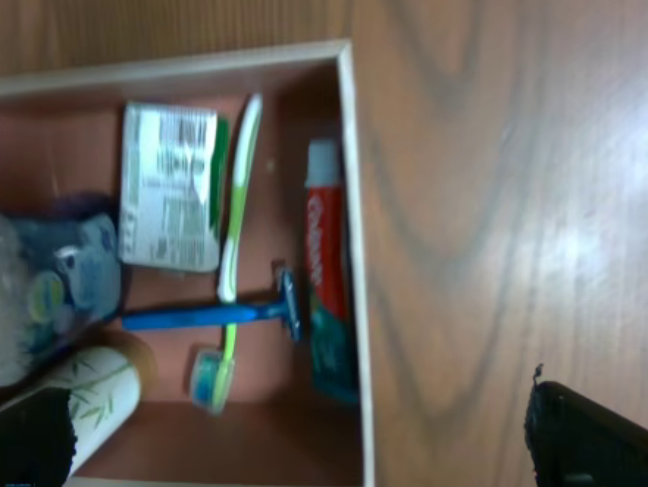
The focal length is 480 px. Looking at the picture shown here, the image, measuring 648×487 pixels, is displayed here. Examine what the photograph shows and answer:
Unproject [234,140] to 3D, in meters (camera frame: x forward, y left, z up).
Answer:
(0.268, 0.051, 0.058)

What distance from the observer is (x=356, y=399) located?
0.859ft

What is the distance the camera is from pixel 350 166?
7.18 inches

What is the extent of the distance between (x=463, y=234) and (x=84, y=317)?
0.210m

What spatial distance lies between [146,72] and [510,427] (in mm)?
274

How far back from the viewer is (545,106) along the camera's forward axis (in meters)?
0.257

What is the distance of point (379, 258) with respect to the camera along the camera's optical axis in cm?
27.9

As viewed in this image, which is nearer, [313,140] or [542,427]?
[542,427]

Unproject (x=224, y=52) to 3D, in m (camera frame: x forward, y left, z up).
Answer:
(0.266, 0.057, 0.109)

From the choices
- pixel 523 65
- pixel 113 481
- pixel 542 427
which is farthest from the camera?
pixel 523 65

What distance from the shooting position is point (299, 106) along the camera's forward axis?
0.866 feet

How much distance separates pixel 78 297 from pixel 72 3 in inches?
6.86

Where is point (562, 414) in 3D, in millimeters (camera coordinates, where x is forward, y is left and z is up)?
(82, -40, -28)

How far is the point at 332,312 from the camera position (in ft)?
0.848

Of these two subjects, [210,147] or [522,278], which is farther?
[522,278]

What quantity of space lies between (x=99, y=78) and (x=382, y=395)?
230 millimetres

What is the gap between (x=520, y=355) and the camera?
282 mm

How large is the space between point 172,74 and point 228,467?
0.623 ft

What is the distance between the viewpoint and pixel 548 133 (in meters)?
0.259

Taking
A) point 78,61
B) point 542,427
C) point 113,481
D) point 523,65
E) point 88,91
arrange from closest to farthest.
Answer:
point 542,427 → point 88,91 → point 113,481 → point 523,65 → point 78,61

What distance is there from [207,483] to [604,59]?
290 mm

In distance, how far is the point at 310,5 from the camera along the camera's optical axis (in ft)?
0.846

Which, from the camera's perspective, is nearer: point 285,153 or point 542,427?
point 542,427
